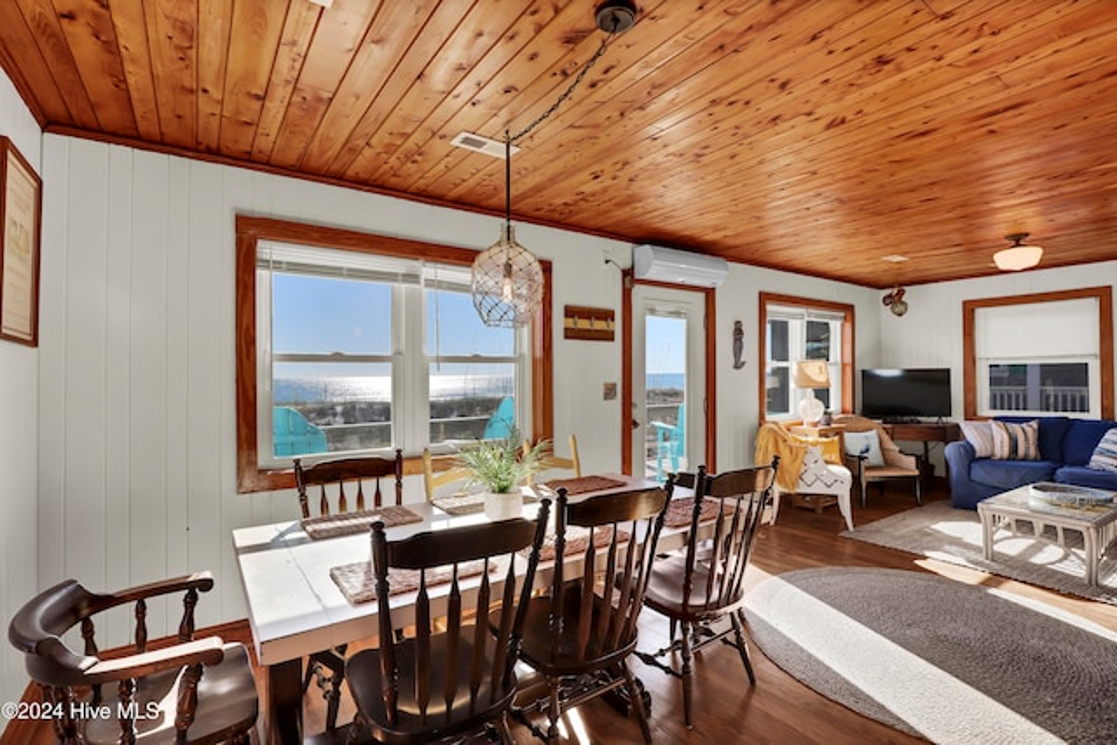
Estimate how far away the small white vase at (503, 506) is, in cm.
214.8
